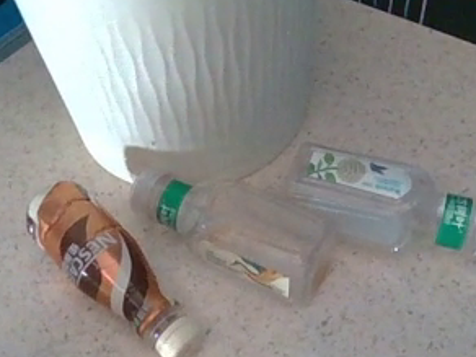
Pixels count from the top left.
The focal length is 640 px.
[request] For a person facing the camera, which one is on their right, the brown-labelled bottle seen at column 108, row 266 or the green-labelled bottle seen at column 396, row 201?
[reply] The brown-labelled bottle.
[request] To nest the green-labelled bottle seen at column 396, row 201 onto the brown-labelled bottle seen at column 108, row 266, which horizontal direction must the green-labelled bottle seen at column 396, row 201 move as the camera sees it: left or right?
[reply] Left.
